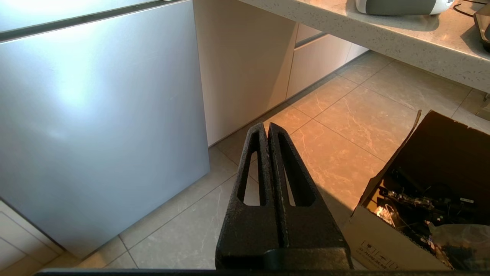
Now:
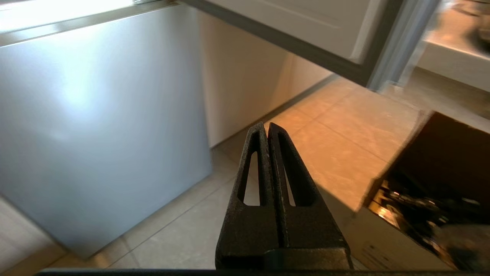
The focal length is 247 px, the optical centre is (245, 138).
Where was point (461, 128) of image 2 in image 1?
[458, 128]
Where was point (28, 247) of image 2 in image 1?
[24, 246]
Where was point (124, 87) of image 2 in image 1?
[122, 86]
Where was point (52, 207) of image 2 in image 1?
[49, 206]
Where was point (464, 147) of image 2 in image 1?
[461, 147]
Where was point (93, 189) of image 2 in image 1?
[90, 188]
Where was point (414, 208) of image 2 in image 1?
[411, 207]
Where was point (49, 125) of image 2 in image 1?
[46, 123]
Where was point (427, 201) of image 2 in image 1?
[423, 200]
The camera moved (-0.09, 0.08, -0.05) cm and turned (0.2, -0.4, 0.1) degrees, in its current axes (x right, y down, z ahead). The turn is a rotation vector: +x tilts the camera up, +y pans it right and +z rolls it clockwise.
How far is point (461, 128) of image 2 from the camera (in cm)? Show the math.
Match in image 1: (458, 128)
Lens distortion: small
With the camera's turn undone = (458, 128) rotated by (-0.2, 0.4, -0.1) degrees = (461, 128)
Parallax in x = 461 - 461 = 0 px, too small to triangulate
Depth by eye ≈ 90.6 cm
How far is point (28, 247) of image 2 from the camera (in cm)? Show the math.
Match in image 1: (24, 246)
Lens distortion: small
With the camera's turn undone = (24, 246) rotated by (-0.2, 0.4, -0.1) degrees = (27, 247)
Parallax in x = 27 - 28 = -1 px, too small to triangulate
Depth by eye ≈ 81.1 cm
